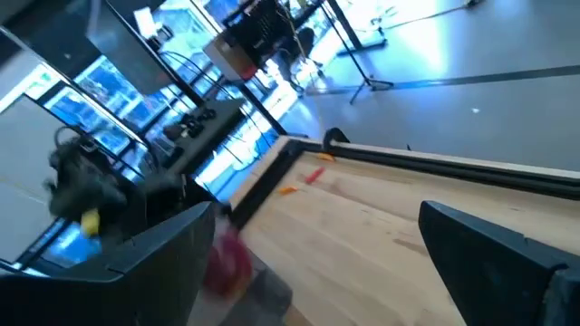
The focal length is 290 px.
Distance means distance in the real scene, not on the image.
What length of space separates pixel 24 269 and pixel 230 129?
2.778 metres

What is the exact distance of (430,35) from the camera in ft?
8.794

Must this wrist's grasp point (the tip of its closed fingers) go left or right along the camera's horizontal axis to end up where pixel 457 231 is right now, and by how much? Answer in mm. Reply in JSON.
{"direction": "right", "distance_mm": 37}

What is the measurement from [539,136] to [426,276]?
4.646ft

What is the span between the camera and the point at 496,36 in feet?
6.843

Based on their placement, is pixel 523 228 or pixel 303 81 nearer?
pixel 523 228

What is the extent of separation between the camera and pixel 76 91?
290.5 centimetres

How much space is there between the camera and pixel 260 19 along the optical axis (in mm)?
2396

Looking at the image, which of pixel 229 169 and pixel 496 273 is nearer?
pixel 496 273

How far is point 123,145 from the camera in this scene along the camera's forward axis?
10.425ft

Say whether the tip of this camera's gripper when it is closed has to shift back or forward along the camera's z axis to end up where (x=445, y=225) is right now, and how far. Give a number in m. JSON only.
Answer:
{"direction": "back", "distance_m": 0.018}

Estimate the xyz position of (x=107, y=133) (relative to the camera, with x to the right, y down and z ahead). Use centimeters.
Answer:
(-199.0, -32.1, 308.6)

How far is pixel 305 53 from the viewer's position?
309.5 cm

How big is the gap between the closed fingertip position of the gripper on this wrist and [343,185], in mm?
542

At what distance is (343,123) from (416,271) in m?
2.258

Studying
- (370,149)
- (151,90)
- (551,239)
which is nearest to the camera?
(551,239)

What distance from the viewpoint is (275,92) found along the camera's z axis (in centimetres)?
354.5

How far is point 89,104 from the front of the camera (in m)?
2.985

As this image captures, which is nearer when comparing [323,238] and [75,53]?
[323,238]

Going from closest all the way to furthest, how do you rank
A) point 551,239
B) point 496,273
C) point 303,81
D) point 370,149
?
point 496,273, point 551,239, point 370,149, point 303,81

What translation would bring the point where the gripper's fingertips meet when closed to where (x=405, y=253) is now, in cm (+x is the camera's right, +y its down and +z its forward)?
(15.6, 11.7, 33.9)

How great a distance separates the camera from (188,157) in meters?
1.014

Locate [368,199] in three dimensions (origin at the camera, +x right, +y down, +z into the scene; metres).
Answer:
(0.139, 0.069, 0.567)

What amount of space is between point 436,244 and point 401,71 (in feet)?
9.076

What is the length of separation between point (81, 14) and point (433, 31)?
10.949 feet

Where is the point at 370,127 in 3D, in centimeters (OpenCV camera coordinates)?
(58.3, -28.8, 231.3)

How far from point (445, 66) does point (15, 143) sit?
3.502 meters
